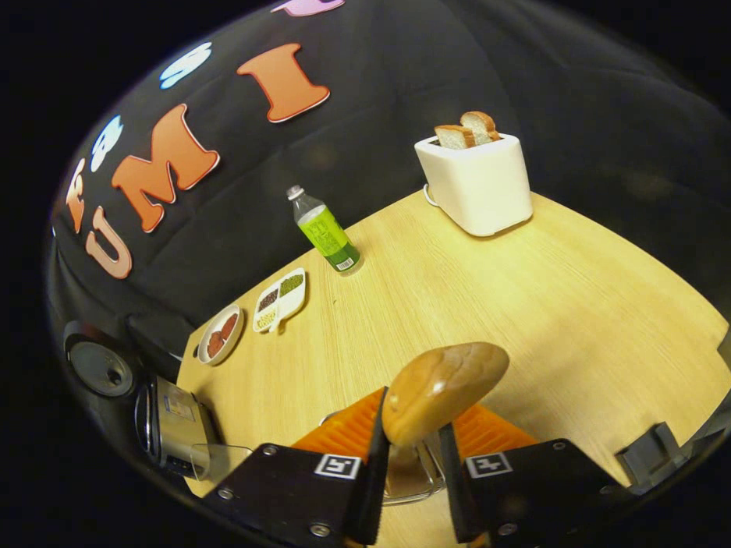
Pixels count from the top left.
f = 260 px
1. Could you tell me how far apart point (571, 310) and the pale desk at (573, 307) really are in cm?
0.6 cm.
2. For this image, is the camera closer to point (324, 310) or not, when compared with the pale desk at (573, 307)?
No.
3. Between point (612, 221) and point (515, 447), what's the distance in cm?
78.3 cm.
4. Is point (571, 310) nearer to the camera than point (363, 150), or the other way round?
Point (571, 310).
5. Which lies at a shorter distance from the camera: point (456, 251) or point (515, 447)?
Point (515, 447).
